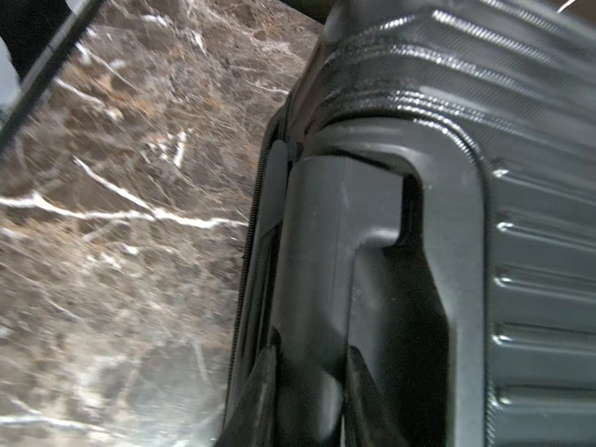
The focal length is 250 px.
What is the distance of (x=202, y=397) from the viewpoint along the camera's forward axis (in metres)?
0.238

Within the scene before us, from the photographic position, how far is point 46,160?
0.241 m

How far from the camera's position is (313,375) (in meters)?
0.077

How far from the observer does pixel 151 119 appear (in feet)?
0.896

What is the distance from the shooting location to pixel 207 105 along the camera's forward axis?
293mm

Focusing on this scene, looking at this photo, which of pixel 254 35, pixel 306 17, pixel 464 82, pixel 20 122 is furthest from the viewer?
pixel 306 17

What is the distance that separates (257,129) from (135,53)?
0.507 feet

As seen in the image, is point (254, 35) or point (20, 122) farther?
point (254, 35)

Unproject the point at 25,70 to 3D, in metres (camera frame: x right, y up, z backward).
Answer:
(-0.283, 0.149, -0.263)

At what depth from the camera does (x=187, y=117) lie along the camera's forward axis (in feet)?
0.930

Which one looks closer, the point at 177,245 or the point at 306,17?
the point at 177,245

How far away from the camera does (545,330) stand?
107 millimetres

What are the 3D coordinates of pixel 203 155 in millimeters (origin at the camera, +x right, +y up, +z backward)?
(-105, 71, -280)

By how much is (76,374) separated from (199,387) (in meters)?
0.100

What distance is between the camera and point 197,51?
0.303 m

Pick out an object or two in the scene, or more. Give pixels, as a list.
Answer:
- zippers (251, 232)

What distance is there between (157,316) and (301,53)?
1.145 ft

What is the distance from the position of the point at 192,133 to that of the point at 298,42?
0.651 ft
